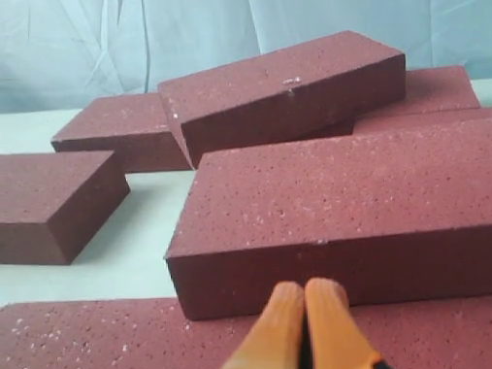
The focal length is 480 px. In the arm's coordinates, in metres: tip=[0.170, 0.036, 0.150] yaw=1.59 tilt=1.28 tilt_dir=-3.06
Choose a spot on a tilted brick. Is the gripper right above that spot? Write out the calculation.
Tilted brick: pixel (282, 93)
Spot straight below the gripper: below the image
Error right in the image ≈ -0.040 m
Error up in the image ≈ 0.330 m
Image right, in the arm's axes = (cos(yaw), sin(yaw)) = (cos(1.59), sin(1.59)) = (-0.019, 1.000)
Image up, in the arm's axes = (-sin(yaw), cos(yaw)) = (-1.000, -0.019)
Move = error right * image right + error up * image up = -0.040 * (-0.019, 1.000) + 0.330 * (-1.000, -0.019) = (-0.329, -0.046) m
Goal = tip + move = (0.170, 0.036) + (-0.329, -0.046) = (-0.159, -0.010) m
Distance to move = sqrt((-0.329)^2 + (-0.046)^2) = 0.332 m
Lined up (within 0.02 m)? 0.332 >= 0.02, so no
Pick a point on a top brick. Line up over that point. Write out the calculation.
Top brick: pixel (388, 200)
Spot straight below the gripper: below the image
Error right in the image ≈ 0.034 m
Error up in the image ≈ 0.143 m
Image right, in the arm's axes = (cos(yaw), sin(yaw)) = (cos(1.59), sin(1.59)) = (-0.019, 1.000)
Image up, in the arm's axes = (-sin(yaw), cos(yaw)) = (-1.000, -0.019)
Move = error right * image right + error up * image up = 0.034 * (-0.019, 1.000) + 0.143 * (-1.000, -0.019) = (-0.144, 0.031) m
Goal = tip + move = (0.170, 0.036) + (-0.144, 0.031) = (0.026, 0.067) m
Distance to move = sqrt((-0.144)^2 + 0.031^2) = 0.147 m
Lined up to begin with (within 0.02 m)? 0.147 >= 0.02, so no
